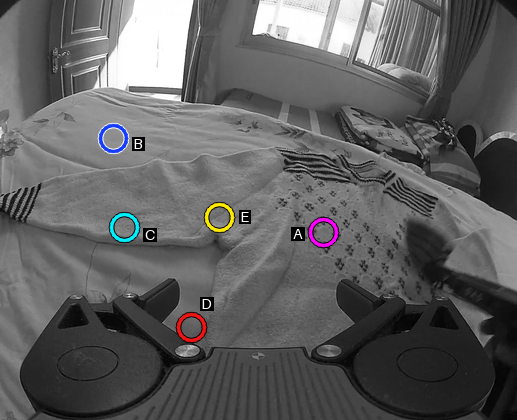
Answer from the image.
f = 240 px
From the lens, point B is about 340 mm away.
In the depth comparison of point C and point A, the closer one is point C.
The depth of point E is 265 mm.
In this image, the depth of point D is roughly 184 mm.
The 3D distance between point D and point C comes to 129 mm.
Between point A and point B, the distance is 366 mm.
